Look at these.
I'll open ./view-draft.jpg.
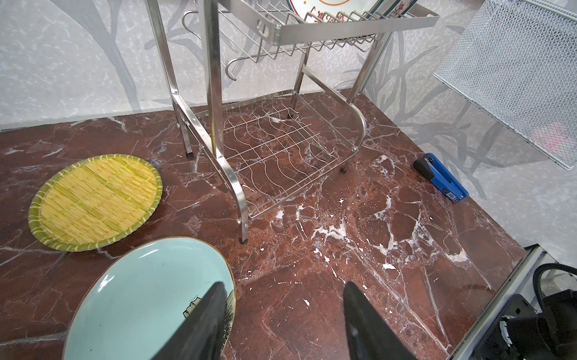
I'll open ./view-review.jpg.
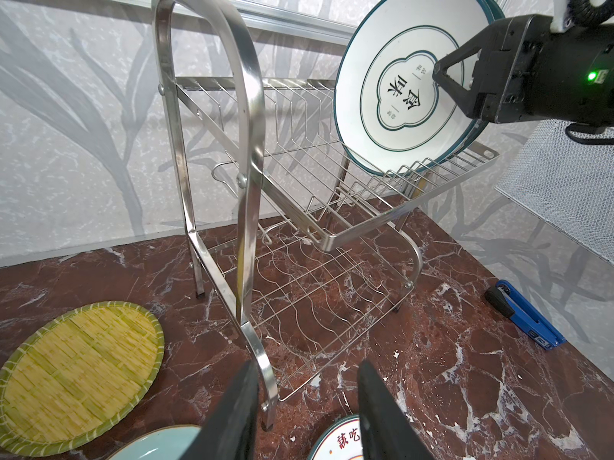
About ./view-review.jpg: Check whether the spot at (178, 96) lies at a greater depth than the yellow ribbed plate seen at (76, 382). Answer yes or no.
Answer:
No
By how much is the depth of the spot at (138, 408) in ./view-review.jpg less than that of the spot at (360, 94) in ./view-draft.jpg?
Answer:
18.4 inches
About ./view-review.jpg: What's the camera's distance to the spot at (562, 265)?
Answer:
23.3 inches
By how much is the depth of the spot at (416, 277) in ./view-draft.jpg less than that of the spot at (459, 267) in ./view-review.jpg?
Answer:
10.1 inches
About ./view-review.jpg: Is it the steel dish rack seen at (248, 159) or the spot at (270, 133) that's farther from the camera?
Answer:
The spot at (270, 133)
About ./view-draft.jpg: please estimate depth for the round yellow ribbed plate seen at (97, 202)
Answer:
13.9 inches
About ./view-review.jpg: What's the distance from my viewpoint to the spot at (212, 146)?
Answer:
20.8 inches
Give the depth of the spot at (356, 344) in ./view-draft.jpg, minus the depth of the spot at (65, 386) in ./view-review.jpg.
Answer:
-10.2 inches
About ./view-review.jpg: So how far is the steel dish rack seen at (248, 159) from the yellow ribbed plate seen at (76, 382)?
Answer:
15.4 inches
